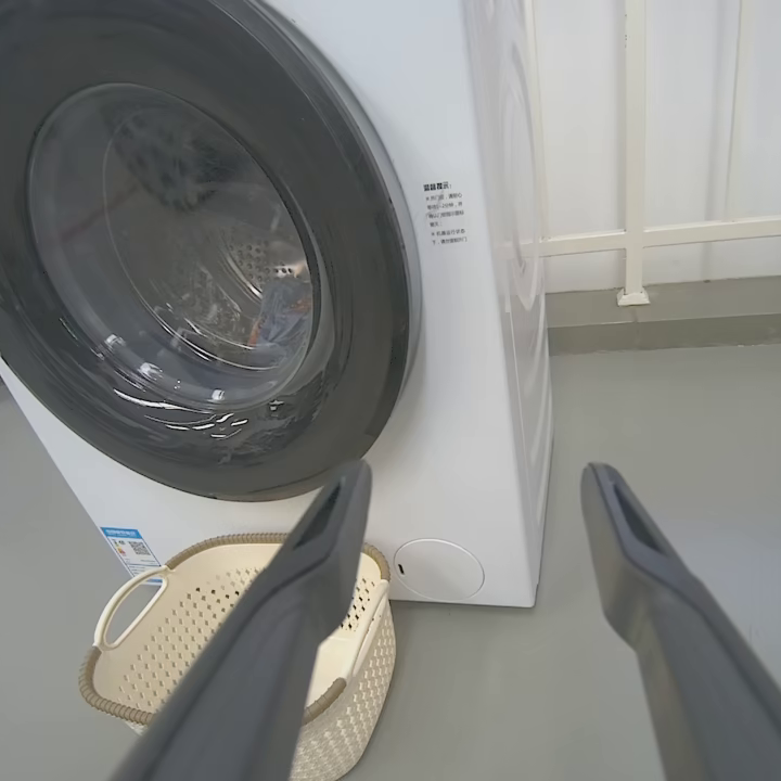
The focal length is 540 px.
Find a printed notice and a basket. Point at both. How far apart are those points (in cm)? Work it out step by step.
Printed notice: pixel (443, 199), depth ~ 39.9 cm
Basket: pixel (139, 663), depth ~ 55.0 cm
Offset in the image plane ~ 53.4 cm
Depth offset = 55.0 - 39.9 = 15.1 cm
Total distance = sqrt(offset in the image plane**2 + depth offset**2) = sqrt(53.4**2 + 15.1**2) = 55.5 cm
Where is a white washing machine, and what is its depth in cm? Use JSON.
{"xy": [221, 175], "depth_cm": 48.5}
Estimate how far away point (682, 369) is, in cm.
111.7
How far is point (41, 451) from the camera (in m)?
1.187
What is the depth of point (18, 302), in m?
0.521
